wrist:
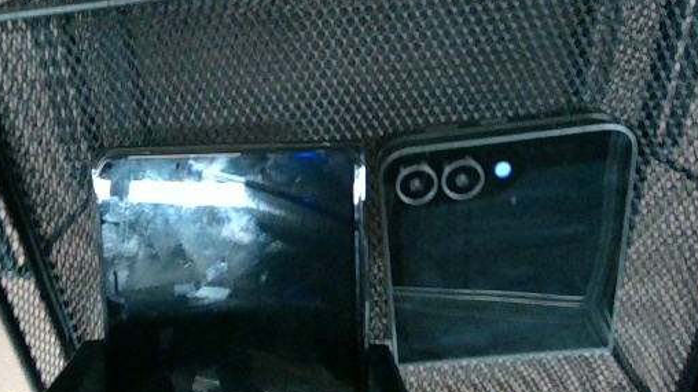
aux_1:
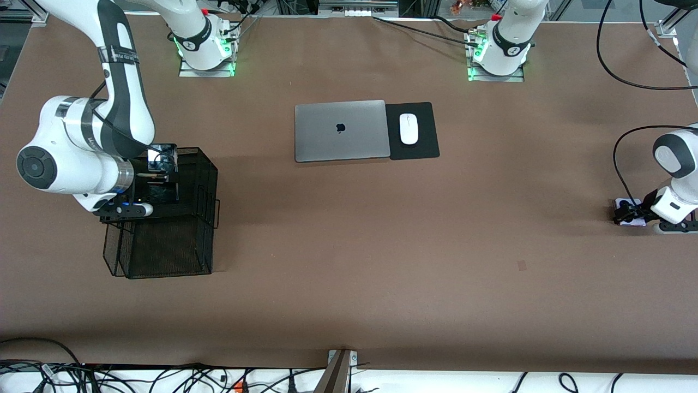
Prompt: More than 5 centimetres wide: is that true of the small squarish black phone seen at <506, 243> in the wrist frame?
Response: yes

